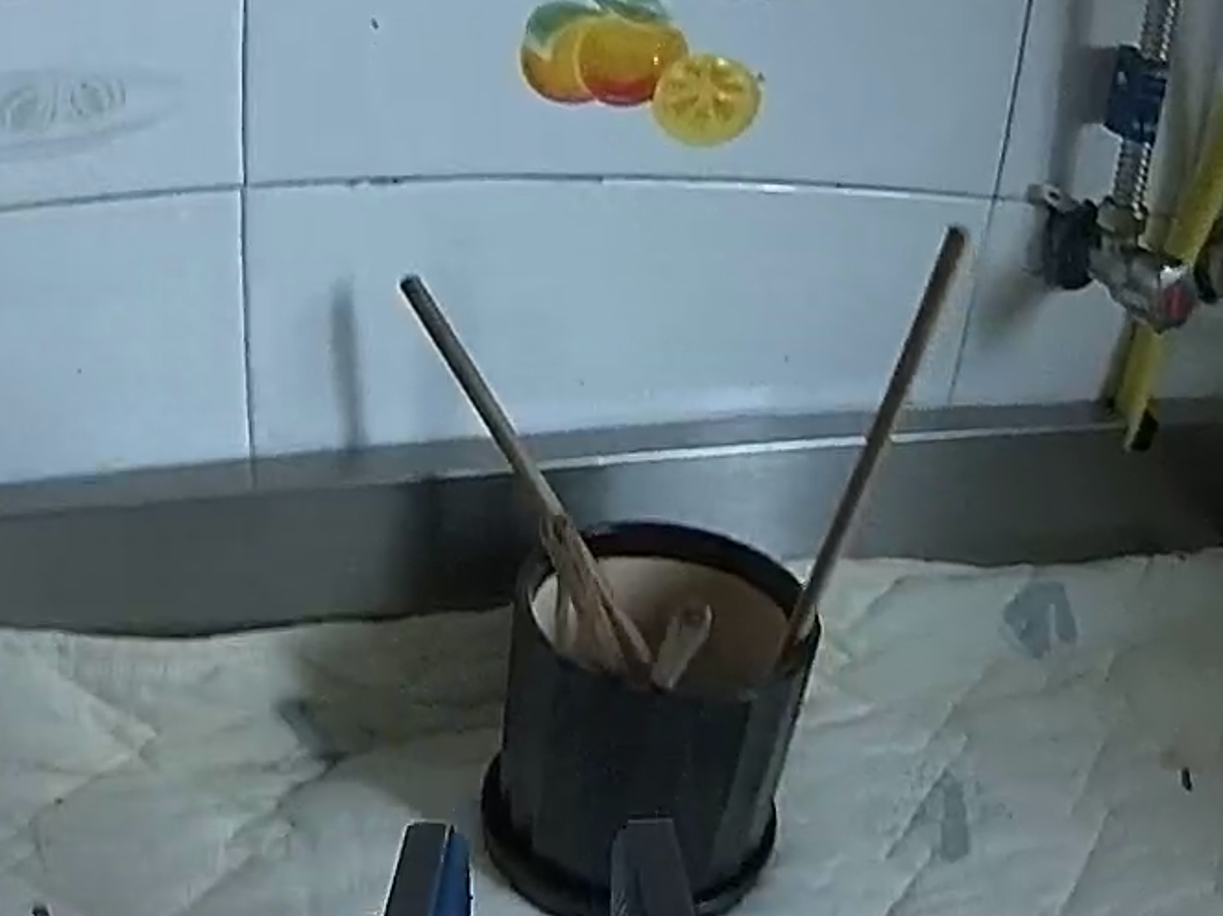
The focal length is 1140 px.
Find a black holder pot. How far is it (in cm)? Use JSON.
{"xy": [595, 754], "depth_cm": 36.7}
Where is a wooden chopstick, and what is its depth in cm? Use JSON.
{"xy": [913, 353], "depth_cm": 32.2}
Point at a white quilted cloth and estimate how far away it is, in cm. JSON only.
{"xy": [41, 870], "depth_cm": 38.8}
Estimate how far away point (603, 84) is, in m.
0.402
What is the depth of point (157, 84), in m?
0.352
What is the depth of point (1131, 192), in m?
0.460
